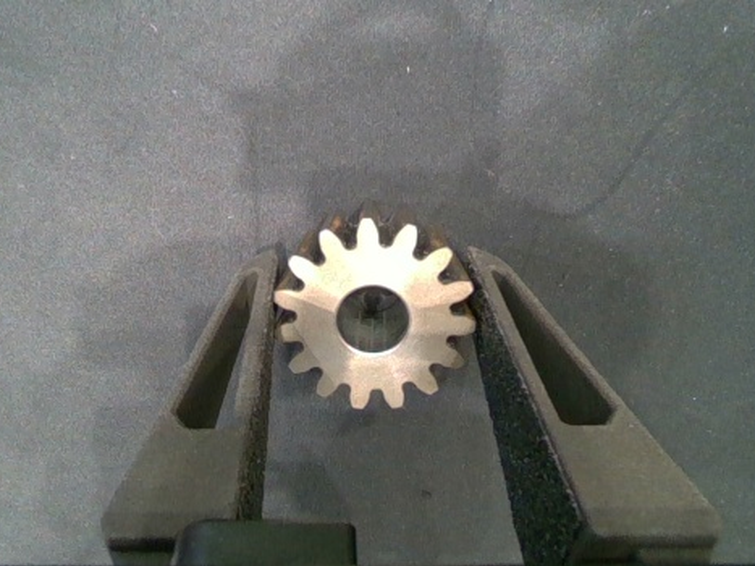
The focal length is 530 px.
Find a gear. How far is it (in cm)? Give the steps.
Position in the image: (380, 321)
Edges: (370, 217), (378, 388)
Apparent span = √((378 - 370)² + (388 - 217)²) = 171 px
True span ≈ 3.7 cm
Distance from the camera = focal length × true span / apparent span = 530 × 3.7 / 171 = 11.5 cm
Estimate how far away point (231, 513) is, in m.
0.06
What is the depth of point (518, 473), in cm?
8.5
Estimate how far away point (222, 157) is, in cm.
12.6
